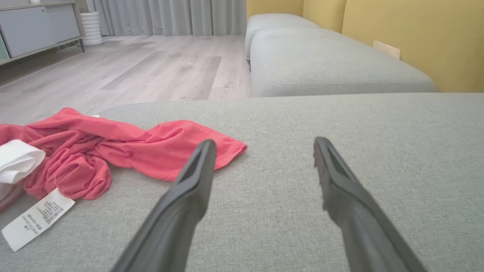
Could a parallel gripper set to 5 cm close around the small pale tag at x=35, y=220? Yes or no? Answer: Yes.
